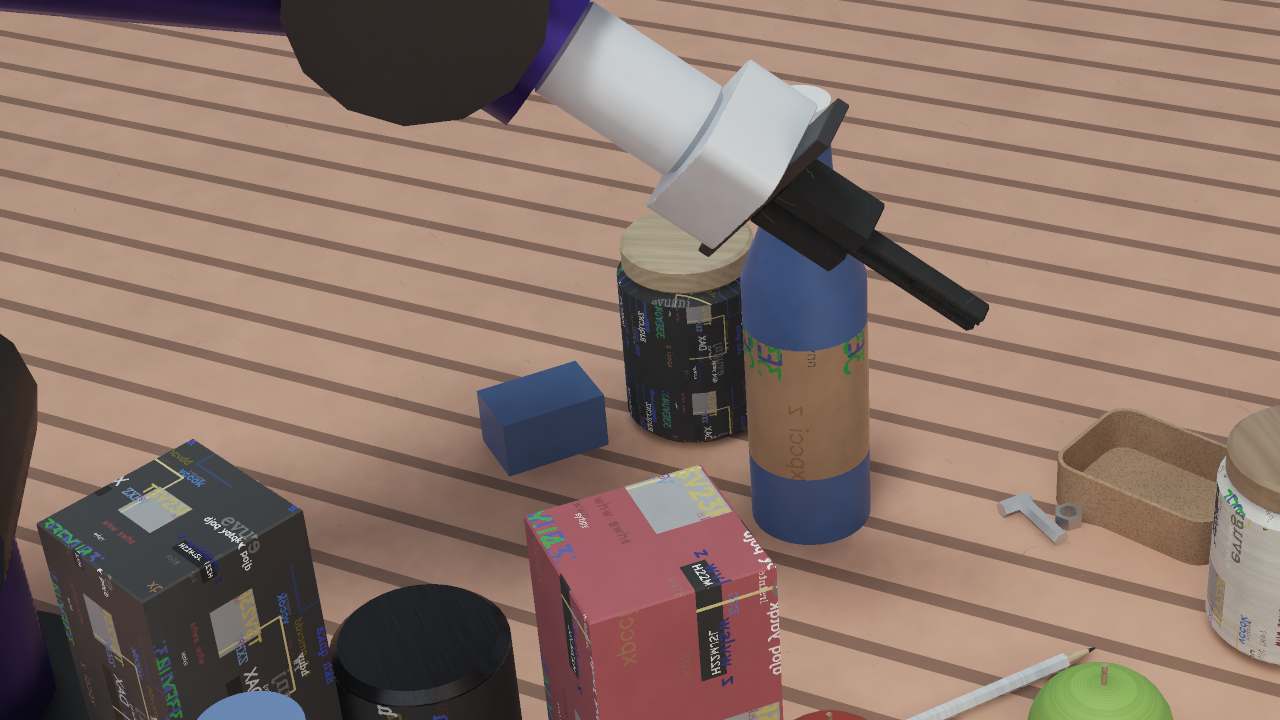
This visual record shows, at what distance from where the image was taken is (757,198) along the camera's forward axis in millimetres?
897

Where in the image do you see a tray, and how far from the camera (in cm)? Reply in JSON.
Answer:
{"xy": [1144, 482], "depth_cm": 112.8}

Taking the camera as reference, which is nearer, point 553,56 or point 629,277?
point 553,56

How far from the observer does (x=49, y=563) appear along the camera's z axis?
32.82 inches

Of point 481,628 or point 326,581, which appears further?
point 326,581

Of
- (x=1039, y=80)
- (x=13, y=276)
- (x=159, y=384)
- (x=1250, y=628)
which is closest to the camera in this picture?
(x=1250, y=628)

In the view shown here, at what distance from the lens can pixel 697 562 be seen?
782 millimetres

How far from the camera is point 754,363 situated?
1.067 meters

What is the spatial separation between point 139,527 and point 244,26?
0.660 ft

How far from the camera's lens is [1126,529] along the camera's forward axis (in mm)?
1094

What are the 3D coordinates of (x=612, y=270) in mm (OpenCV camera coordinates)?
(-17, -54, 1343)

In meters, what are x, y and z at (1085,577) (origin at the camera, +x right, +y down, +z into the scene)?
(0.214, 0.105, 1.074)

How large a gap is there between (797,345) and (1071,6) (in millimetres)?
658

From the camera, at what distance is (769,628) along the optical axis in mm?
792

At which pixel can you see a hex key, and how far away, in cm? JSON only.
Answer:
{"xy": [1032, 515], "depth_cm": 110.7}

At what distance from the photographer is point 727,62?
1.569 meters

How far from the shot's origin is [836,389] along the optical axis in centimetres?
106.1

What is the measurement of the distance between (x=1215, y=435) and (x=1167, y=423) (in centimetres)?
4.7

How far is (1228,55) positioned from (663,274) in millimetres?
579
